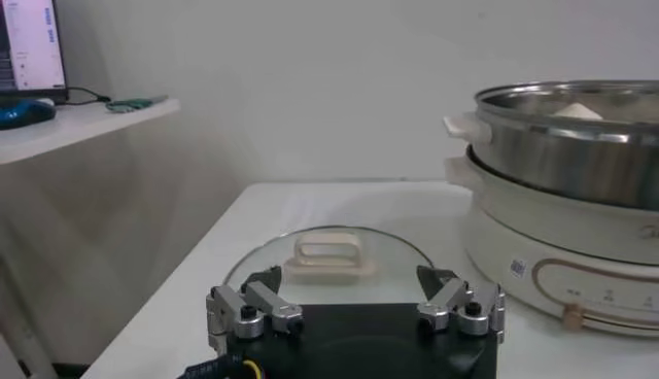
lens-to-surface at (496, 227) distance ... 39.2 centimetres.
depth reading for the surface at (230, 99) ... 74.1 centimetres.
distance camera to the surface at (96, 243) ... 94.7 centimetres.
